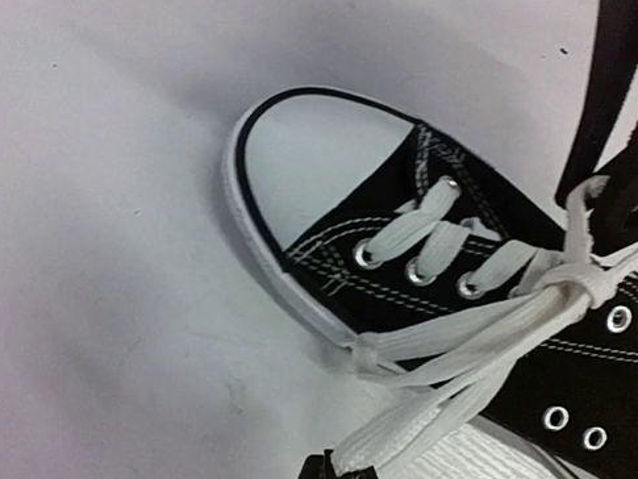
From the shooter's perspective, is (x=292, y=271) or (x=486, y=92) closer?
(x=292, y=271)

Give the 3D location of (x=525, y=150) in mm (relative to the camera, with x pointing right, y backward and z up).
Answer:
(99, -197, 43)

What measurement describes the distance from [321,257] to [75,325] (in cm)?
10.9

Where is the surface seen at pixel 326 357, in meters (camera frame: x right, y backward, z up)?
(0.003, -0.163, -0.044)

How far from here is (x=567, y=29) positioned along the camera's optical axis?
232mm

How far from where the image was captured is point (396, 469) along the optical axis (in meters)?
0.143

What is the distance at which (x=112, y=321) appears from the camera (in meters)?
0.166

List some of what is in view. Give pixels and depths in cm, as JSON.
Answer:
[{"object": "knot", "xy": [574, 279], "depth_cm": 10.6}]

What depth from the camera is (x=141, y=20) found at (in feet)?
0.734

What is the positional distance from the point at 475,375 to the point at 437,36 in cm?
18.7

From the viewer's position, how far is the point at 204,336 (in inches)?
6.49

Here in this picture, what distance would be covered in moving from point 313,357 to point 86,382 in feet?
0.303

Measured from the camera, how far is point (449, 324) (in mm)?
112

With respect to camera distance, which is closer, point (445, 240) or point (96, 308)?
point (445, 240)

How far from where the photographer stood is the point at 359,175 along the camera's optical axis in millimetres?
145

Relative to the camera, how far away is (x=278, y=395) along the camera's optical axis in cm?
15.8

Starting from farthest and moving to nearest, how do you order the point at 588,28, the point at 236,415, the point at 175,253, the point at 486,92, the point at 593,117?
the point at 588,28
the point at 486,92
the point at 175,253
the point at 236,415
the point at 593,117

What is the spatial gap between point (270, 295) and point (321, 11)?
15.8 cm
